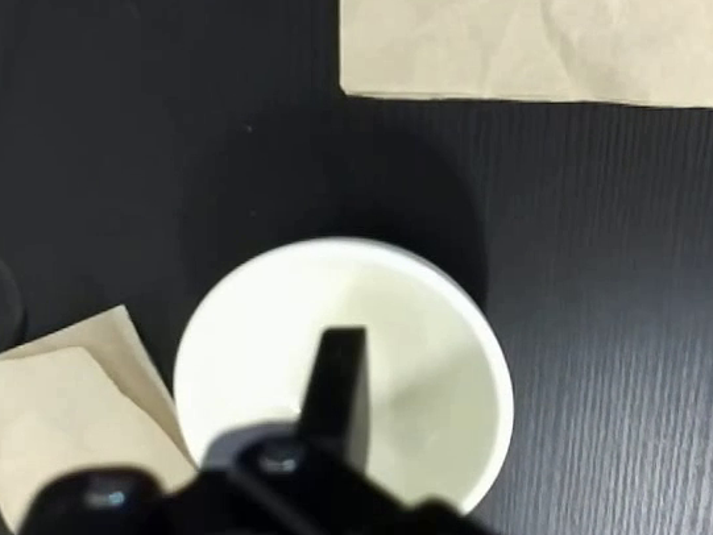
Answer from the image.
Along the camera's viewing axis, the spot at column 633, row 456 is 42.2 cm out.
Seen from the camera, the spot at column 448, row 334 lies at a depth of 39.1 cm.
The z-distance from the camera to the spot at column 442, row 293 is 35.6 cm.
